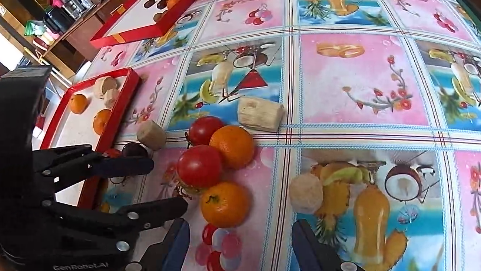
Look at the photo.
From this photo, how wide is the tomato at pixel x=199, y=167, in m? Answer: Maybe 0.033 metres.
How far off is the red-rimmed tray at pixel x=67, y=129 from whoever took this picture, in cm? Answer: 33.3 centimetres from the camera.
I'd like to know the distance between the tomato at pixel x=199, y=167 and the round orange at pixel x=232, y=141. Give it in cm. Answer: Straight line: 3.7 centimetres.
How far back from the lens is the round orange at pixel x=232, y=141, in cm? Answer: That's 17.5 centimetres.
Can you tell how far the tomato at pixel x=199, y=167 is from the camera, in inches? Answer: It's roughly 6.0 inches from the lens.
